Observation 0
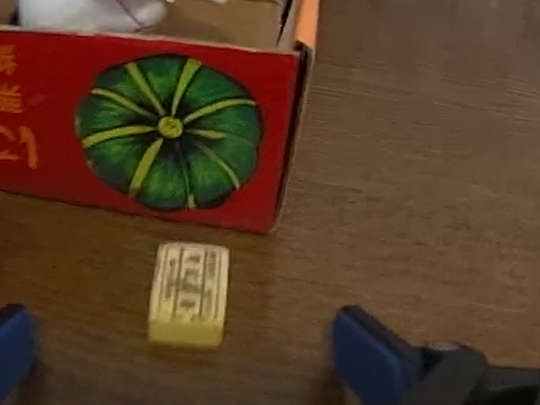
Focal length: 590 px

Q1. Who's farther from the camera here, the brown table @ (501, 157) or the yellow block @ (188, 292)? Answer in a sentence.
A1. Of the pair the brown table @ (501, 157) and the yellow block @ (188, 292), the one farther out is the brown table.

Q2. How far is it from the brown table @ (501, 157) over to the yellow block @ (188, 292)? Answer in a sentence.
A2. Going straight from the brown table @ (501, 157) to the yellow block @ (188, 292) covers 173 millimeters.

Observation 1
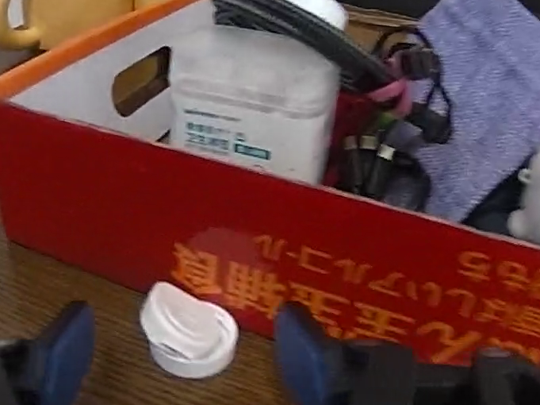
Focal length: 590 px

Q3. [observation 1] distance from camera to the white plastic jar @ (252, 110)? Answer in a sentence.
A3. The white plastic jar @ (252, 110) lies at roughly 227 millimeters from the camera.

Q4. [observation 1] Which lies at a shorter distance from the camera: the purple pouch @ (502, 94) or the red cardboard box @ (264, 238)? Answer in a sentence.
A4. Of the purple pouch @ (502, 94) and the red cardboard box @ (264, 238), nearest the camera position is the red cardboard box.

